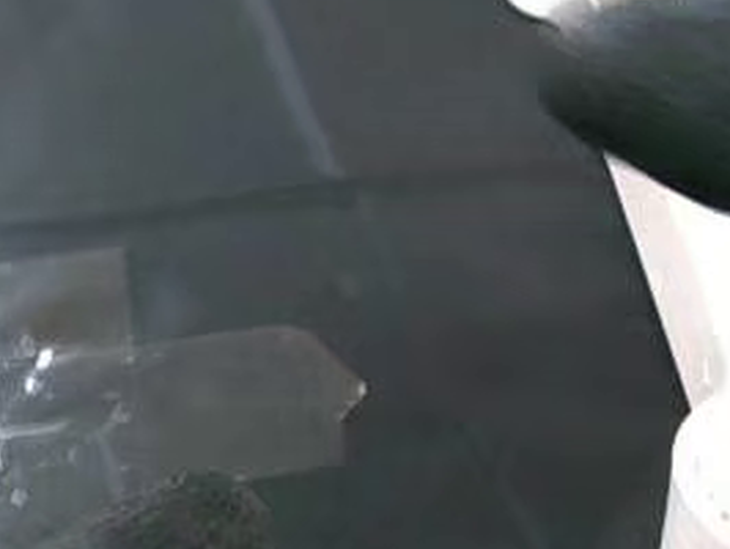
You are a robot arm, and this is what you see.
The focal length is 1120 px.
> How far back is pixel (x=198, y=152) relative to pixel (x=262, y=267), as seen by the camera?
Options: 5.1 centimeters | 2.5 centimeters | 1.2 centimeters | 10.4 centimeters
5.1 centimeters
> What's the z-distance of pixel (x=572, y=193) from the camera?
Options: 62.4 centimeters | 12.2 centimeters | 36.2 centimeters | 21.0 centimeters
36.2 centimeters
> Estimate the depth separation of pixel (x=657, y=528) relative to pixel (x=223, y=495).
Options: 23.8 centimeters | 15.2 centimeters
15.2 centimeters
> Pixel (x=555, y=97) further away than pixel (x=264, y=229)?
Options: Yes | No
No
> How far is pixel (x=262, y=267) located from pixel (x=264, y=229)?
2.0 centimeters
